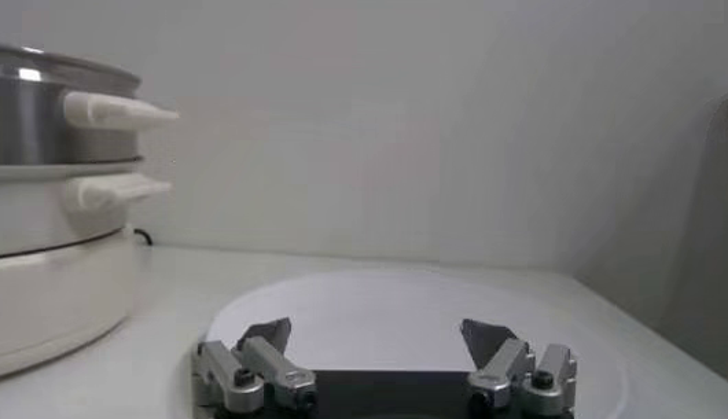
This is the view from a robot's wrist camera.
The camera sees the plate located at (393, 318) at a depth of 451mm.
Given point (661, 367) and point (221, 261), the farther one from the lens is point (221, 261).
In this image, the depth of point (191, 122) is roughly 657mm.
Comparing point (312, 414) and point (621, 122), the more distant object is point (621, 122).
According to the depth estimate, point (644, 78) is 633mm from the camera.
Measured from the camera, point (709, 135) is 644mm away.
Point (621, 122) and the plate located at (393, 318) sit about 451mm from each other.
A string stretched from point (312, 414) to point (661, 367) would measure 377mm.
